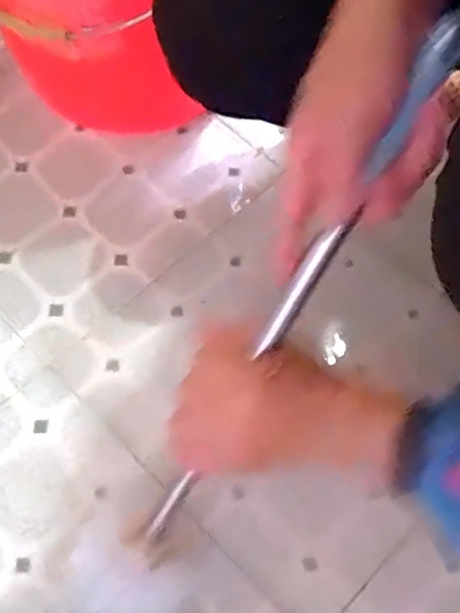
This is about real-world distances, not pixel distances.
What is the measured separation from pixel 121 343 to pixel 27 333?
79 millimetres

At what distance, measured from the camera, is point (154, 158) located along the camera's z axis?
0.59 metres

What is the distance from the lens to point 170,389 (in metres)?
0.49

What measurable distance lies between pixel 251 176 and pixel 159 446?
27.3cm

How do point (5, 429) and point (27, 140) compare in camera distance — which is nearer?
point (5, 429)

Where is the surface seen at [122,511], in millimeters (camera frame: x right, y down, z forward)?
(-81, 154, 440)

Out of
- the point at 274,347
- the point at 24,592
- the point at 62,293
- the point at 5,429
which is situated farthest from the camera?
the point at 62,293

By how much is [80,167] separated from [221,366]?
0.32 meters

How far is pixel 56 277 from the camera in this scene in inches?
20.74

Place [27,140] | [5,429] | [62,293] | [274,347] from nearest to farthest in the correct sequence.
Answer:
[274,347]
[5,429]
[62,293]
[27,140]

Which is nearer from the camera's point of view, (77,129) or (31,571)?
(31,571)

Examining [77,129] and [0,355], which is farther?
[77,129]

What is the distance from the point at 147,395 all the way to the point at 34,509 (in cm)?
12.1

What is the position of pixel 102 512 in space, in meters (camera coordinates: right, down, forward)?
(-0.095, 0.154, 0.437)

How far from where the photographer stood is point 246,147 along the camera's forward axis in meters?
0.60

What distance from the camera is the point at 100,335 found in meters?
0.51

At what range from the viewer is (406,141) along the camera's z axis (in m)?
0.30

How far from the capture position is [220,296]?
52.9 centimetres

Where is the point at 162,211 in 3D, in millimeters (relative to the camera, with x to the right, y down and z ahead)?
(-64, -89, 567)

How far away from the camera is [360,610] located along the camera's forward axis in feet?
1.35

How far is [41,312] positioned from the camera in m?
0.51

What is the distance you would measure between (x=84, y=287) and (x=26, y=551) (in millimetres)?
221

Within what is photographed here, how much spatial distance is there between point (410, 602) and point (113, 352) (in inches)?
11.68
